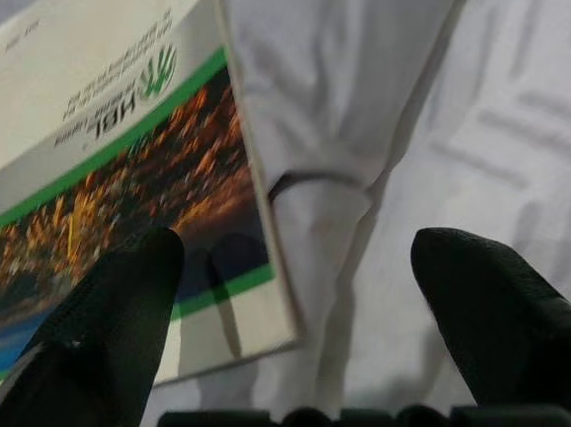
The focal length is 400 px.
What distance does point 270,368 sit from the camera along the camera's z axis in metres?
0.116

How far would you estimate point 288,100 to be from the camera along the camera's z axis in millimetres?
120

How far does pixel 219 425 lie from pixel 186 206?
0.092 metres

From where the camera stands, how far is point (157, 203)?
0.473ft

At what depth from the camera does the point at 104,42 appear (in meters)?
0.204

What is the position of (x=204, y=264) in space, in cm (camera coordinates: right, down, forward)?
(-2.5, 1.6, 12.3)

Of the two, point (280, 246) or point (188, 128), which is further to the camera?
point (188, 128)

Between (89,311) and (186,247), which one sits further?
(186,247)

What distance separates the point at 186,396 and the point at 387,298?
0.076 metres

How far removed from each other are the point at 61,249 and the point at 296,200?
0.376ft

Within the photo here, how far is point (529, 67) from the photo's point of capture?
0.469 ft

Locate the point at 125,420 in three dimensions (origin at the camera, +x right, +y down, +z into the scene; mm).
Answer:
(-28, 36, 68)

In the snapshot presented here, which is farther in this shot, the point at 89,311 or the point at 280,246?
the point at 280,246

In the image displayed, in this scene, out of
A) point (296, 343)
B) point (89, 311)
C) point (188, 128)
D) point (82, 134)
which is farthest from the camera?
point (82, 134)

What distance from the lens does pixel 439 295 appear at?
9.4cm

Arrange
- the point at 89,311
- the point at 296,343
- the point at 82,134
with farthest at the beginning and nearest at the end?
the point at 82,134 > the point at 296,343 > the point at 89,311

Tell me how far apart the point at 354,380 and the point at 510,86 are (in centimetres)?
12.0

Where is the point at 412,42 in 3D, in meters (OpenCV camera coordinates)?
(0.044, -0.060, 0.140)

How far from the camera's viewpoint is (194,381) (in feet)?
0.394

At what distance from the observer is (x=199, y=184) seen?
134 millimetres

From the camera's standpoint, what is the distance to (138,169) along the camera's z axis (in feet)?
0.516

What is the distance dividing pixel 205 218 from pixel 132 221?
0.039 metres

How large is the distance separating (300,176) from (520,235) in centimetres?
7.7
